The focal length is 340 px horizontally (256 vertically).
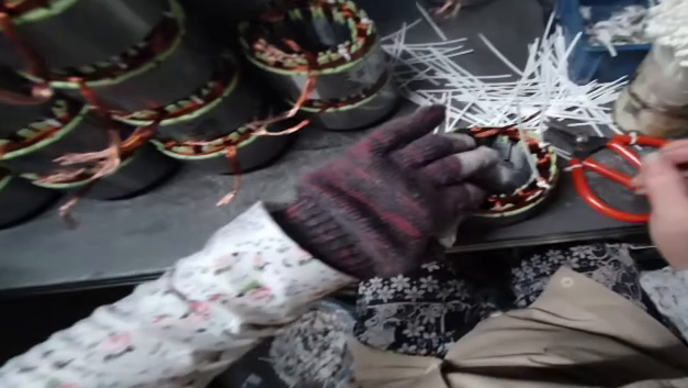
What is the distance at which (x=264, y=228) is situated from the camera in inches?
7.80

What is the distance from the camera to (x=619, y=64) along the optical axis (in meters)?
0.299

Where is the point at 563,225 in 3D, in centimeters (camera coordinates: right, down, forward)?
(19.7, 3.9, 27.3)

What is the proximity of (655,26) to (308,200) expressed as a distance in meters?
0.294

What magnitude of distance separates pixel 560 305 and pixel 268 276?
350mm

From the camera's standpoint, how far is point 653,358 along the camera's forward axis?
24.5cm

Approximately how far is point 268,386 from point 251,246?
0.858 m

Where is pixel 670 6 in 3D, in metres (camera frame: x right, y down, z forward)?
(0.223, -0.179, 0.185)

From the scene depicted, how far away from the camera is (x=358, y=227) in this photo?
0.622 ft

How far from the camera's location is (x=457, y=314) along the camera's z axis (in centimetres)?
40.5

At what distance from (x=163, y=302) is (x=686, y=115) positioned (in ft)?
1.348

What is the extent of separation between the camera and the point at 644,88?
237 millimetres

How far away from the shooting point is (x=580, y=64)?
1.014ft

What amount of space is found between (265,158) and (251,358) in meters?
0.749

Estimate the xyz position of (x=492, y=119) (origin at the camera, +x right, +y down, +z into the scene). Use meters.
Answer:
(0.156, -0.108, 0.344)

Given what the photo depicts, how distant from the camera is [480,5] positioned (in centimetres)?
45.3

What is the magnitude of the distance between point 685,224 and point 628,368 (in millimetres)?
203

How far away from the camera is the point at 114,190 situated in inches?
18.40
